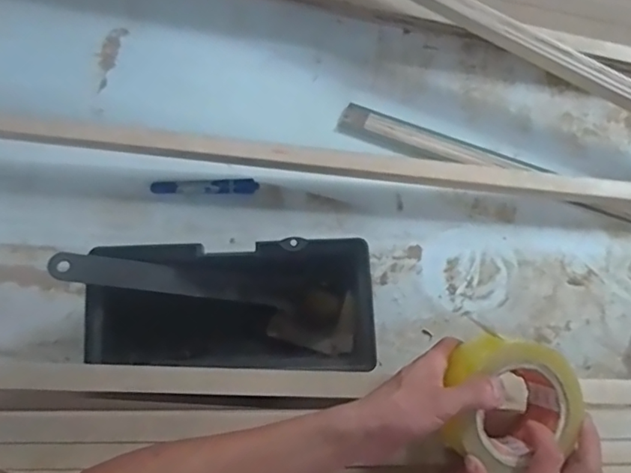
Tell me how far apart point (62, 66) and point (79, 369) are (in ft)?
1.50

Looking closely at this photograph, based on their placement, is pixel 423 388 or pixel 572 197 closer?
pixel 423 388

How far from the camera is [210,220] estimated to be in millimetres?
719

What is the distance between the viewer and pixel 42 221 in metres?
0.70

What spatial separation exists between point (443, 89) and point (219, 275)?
412 mm

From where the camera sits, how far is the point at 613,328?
0.68 meters

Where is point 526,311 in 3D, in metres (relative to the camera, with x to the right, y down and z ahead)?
(0.260, 0.093, 0.680)

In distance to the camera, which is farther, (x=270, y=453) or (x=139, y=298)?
(x=139, y=298)

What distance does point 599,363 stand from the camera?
0.67 metres

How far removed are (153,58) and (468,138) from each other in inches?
18.05

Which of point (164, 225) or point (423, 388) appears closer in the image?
point (423, 388)

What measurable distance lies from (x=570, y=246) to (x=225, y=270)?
43.6 centimetres

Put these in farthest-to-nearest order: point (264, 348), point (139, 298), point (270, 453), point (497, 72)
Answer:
point (497, 72) > point (264, 348) > point (139, 298) > point (270, 453)

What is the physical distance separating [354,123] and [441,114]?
0.405 ft

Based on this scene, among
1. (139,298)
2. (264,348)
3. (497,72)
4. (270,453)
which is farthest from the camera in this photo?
(497,72)

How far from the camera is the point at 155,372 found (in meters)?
0.54

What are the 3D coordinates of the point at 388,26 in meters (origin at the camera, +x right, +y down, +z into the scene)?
(0.104, -0.299, 0.785)

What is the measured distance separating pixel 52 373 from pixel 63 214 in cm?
25.2

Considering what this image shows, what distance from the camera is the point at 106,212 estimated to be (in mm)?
710

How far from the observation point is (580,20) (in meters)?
0.74

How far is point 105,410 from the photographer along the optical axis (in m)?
0.52

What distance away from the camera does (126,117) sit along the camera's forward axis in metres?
0.78

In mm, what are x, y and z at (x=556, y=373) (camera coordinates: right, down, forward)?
(210, 120, 482)
